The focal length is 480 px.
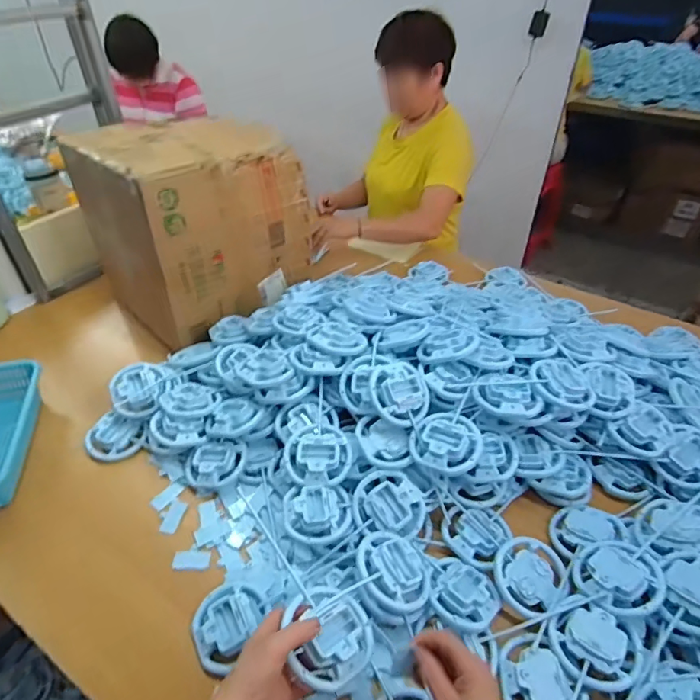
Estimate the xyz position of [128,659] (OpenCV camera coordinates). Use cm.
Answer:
(-27.9, 39.0, 61.0)

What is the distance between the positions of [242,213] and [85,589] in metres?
0.688

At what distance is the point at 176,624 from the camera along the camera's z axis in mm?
645

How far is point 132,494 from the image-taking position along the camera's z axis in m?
0.802

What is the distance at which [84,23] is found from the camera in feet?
3.605

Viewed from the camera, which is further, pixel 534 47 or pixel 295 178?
pixel 534 47

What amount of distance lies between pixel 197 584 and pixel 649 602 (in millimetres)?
612

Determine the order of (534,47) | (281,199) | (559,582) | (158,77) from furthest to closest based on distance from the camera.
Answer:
1. (158,77)
2. (534,47)
3. (281,199)
4. (559,582)

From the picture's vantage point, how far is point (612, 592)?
62.8 cm

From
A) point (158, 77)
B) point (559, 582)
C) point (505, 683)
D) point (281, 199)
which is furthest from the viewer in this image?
point (158, 77)

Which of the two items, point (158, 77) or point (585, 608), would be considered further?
point (158, 77)

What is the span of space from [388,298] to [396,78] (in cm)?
86.8

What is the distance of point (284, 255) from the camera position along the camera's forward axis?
1089 mm

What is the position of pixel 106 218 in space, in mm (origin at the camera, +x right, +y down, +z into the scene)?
(-515, -278, 1023)

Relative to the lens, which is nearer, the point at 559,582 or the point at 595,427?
the point at 559,582

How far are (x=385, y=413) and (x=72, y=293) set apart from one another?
0.916 meters

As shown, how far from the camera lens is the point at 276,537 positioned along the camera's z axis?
743mm

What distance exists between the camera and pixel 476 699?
457 millimetres

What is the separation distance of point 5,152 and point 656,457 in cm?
251.6

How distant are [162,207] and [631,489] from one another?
37.00 inches

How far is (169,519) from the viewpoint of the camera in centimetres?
76.2

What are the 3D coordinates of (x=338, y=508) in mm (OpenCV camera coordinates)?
(-18, 237, 722)

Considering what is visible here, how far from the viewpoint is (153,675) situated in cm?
60.3
